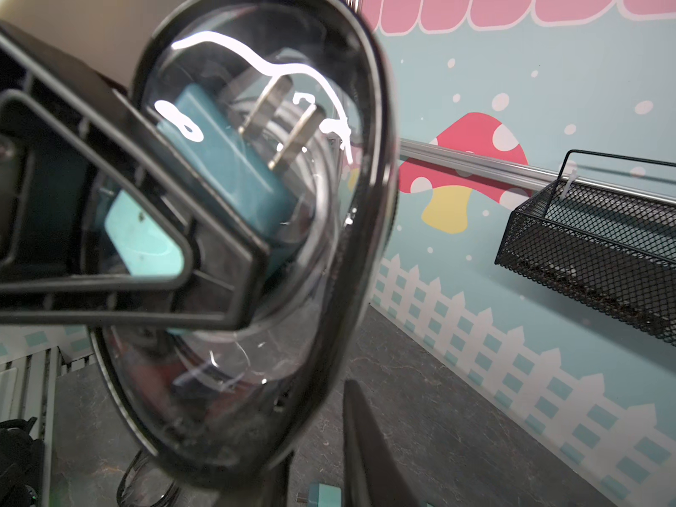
[request] Between the spot at x=456, y=330 and the teal charger near x=219, y=175, what's the distance?
A: 119.0 centimeters
B: 73.3 centimeters
C: 45.1 centimeters
[reply] B
[request] is the teal charger near x=219, y=175 further away than 8 centimeters from cam
A: Yes
B: No
[reply] B
[request] How far away does the spot at x=56, y=173 sit from the point where this was shot?
A: 6.0 centimeters
B: 3.1 centimeters
[reply] A
[request] What's the z-distance of the spot at x=222, y=163 from the camera?
A: 8.1 centimeters
B: 4.1 centimeters
C: 2.9 centimeters
D: 5.8 centimeters
[reply] D
[request] For the spot at x=557, y=79 and the spot at x=238, y=123, how much farther from the camera is the first?
A: 74.7 centimeters
B: 41.5 centimeters
[reply] B
